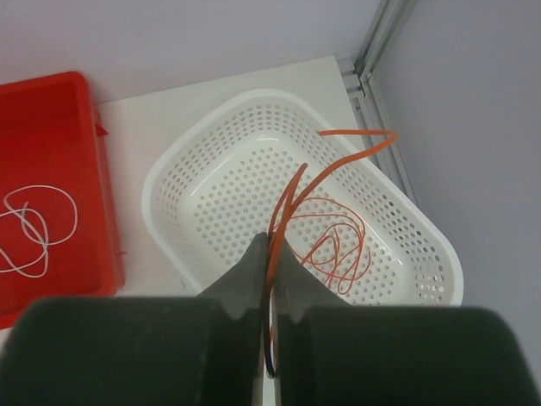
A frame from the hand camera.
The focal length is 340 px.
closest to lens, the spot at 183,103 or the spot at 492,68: The spot at 492,68.
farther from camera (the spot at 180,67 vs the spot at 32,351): The spot at 180,67.
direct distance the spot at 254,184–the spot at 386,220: 0.185 metres.
